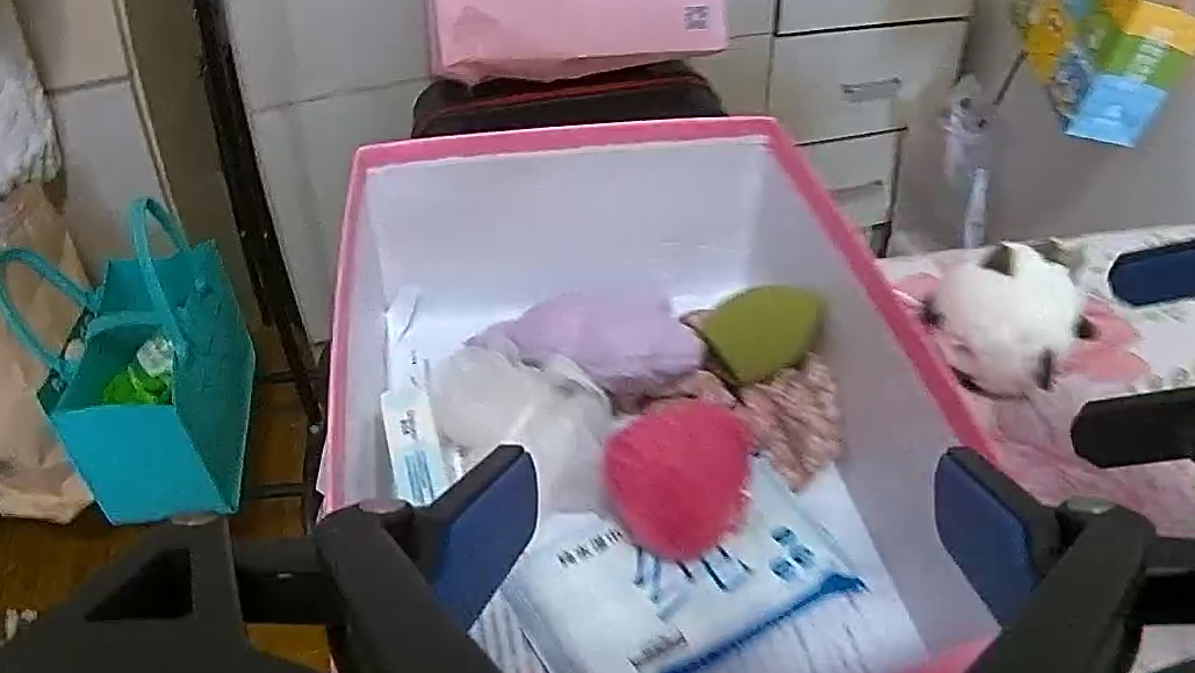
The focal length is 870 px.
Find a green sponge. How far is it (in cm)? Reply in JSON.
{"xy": [761, 330], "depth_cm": 37.4}
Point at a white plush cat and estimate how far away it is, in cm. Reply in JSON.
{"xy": [1008, 310], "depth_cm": 40.7}
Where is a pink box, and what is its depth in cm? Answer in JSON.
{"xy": [840, 229], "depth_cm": 35.9}
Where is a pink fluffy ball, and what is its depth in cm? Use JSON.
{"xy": [677, 473], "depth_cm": 31.1}
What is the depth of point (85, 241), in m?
1.004
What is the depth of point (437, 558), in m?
0.106
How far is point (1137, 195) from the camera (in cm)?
100.2
